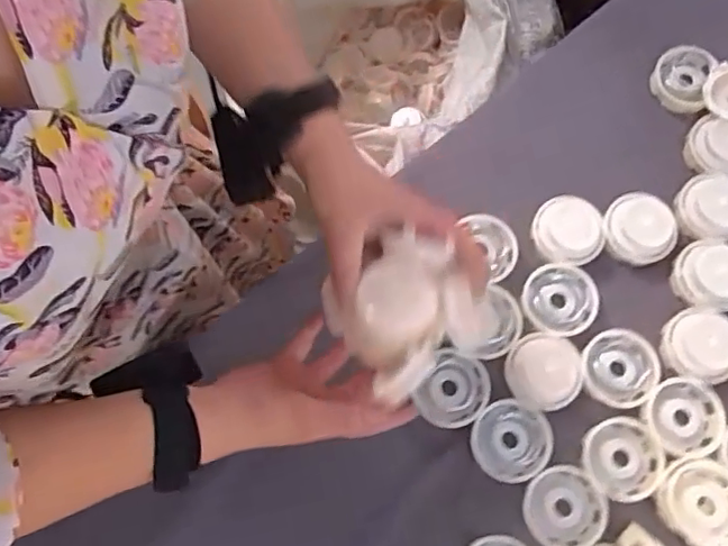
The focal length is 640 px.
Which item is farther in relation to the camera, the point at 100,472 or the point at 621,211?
the point at 621,211

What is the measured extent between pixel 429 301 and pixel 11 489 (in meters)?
0.24

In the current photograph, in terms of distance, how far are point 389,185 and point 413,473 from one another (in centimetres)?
24.9

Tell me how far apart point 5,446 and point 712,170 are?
1.859 ft

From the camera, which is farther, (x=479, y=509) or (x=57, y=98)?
(x=479, y=509)

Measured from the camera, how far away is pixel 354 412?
0.39 metres

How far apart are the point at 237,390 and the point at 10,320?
17.4cm

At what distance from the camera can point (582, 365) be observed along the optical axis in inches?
20.51

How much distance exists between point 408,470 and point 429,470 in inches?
0.69

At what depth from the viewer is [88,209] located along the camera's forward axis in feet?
0.92

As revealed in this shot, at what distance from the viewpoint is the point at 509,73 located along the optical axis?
2.538ft

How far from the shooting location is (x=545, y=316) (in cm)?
53.6

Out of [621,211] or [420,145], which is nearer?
[621,211]

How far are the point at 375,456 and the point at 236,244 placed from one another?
11.62 inches

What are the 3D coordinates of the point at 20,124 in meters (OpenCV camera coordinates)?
(-0.131, -0.057, 0.240)

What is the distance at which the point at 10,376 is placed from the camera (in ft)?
1.03

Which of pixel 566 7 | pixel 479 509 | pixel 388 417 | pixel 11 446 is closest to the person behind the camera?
pixel 11 446

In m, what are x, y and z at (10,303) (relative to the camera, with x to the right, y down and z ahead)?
(-0.141, 0.012, 0.252)

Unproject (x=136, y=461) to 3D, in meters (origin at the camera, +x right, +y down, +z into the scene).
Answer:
(-0.131, 0.108, 0.365)

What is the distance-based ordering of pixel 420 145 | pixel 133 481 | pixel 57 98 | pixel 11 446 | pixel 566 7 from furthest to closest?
pixel 566 7
pixel 420 145
pixel 133 481
pixel 11 446
pixel 57 98

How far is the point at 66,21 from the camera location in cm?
26.0

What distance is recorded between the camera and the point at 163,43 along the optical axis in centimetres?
31.6

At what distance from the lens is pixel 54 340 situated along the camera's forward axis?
0.30 m
